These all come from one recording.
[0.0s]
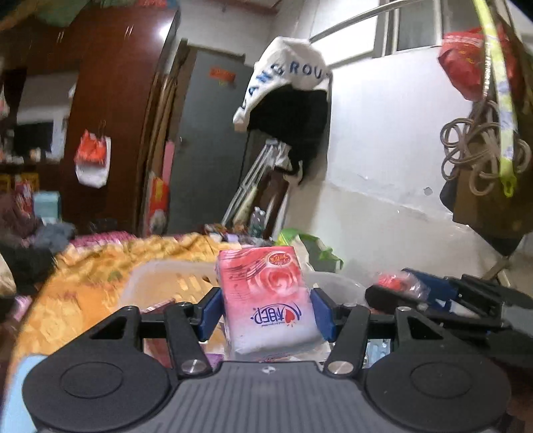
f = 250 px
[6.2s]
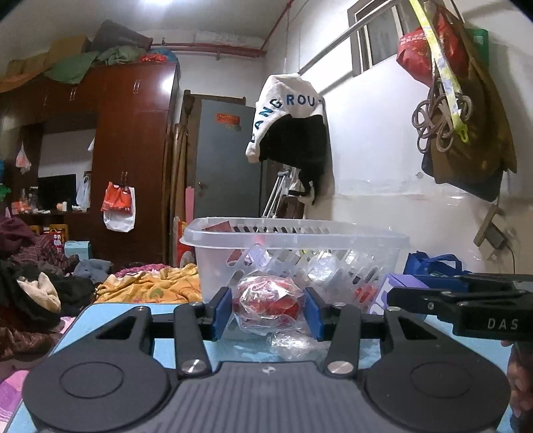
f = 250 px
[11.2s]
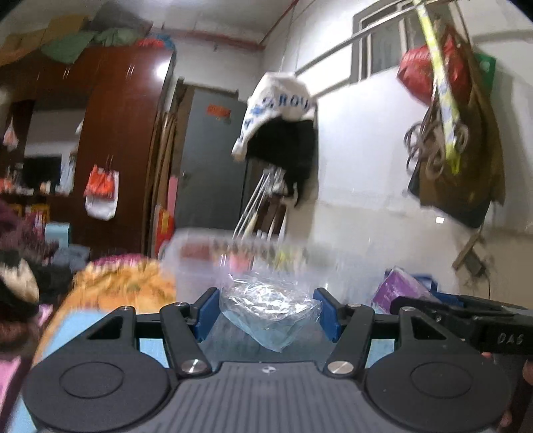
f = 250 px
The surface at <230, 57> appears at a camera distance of 2550 millimeters.
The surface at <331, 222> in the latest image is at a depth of 1283 millimeters.
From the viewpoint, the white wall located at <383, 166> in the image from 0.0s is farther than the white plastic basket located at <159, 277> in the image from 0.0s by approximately 616 millimeters.
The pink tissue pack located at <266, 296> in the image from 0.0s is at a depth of 133 millimeters.
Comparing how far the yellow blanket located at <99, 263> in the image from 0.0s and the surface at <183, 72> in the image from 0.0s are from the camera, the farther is the surface at <183, 72> in the image from 0.0s.
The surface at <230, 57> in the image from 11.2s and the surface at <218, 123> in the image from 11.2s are 1048 millimeters apart.
